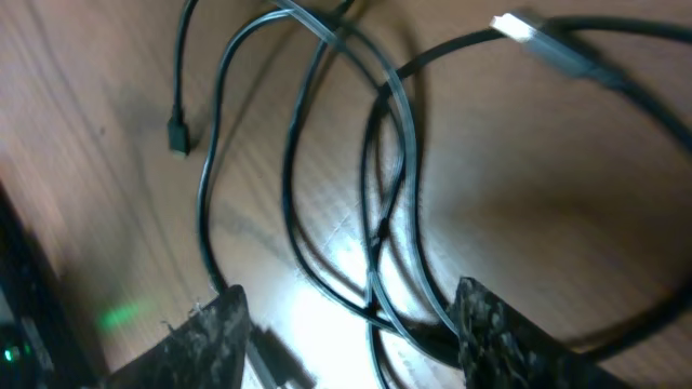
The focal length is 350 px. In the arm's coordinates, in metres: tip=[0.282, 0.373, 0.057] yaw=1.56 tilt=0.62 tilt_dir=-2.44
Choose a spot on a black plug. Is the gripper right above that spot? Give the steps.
Black plug: pixel (178, 131)
Where the gripper would land: (404, 276)
Offset right in the image ≈ -0.133 m
Offset up in the image ≈ 0.074 m
Image right, in the arm's axes = (cos(yaw), sin(yaw)) = (cos(1.56), sin(1.56)) = (0.011, 1.000)
Image up, in the arm's axes = (-sin(yaw), cos(yaw)) = (-1.000, 0.011)
Move = offset right × image right + offset up × image up = -0.133 × (0.011, 1.000) + 0.074 × (-1.000, 0.011) = (-0.075, -0.132) m
Target = tip + move = (0.282, 0.373) + (-0.075, -0.132) = (0.207, 0.241) m
Length of the move = √((-0.075)² + (-0.132)²) = 0.152 m
Lined up (within 0.02 m)? 0.152 ≥ 0.02, so no
